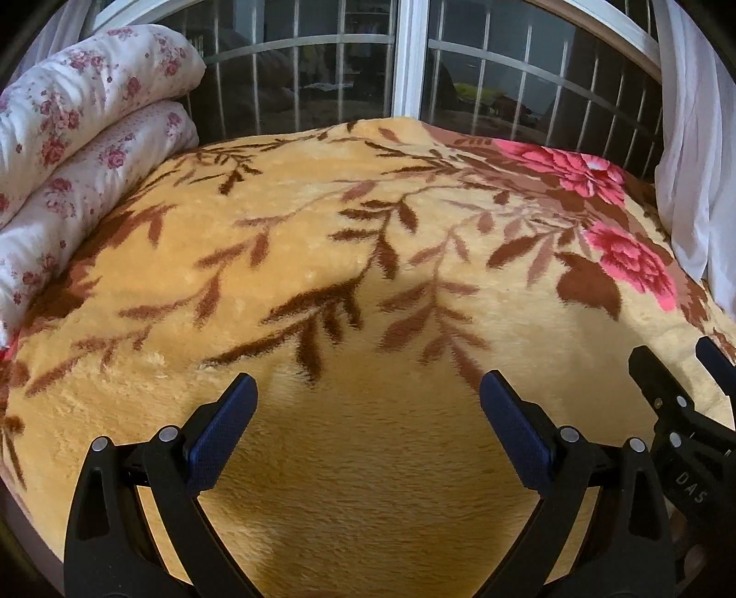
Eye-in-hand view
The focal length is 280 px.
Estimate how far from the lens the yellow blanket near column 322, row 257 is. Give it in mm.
208
